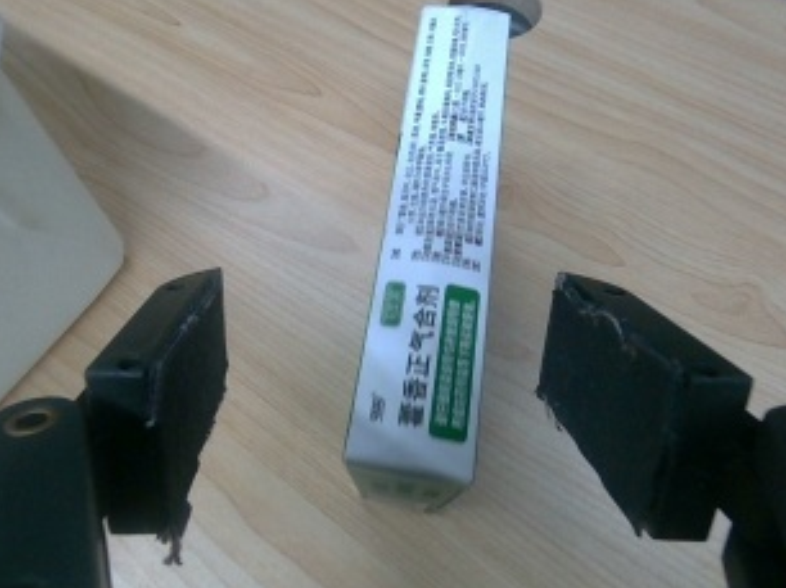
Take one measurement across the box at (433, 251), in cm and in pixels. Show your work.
Actual size ~ 2.7 cm
Edges: (380, 244), (492, 260)
Size in the image = sqrt((492 - 380)**2 + (260 - 244)**2) = 113 px
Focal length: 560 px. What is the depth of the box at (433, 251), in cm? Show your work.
Depth = focal length * actual size / size in the image = 560 * 2.7 / 113 = 13.4 cm
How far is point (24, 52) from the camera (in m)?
0.311
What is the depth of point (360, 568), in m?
0.192
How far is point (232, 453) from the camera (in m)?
0.211
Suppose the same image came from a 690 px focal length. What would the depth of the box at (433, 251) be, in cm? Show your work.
Depth = focal length * actual size / size in the image = 690 * 2.7 / 113 = 16.5 cm
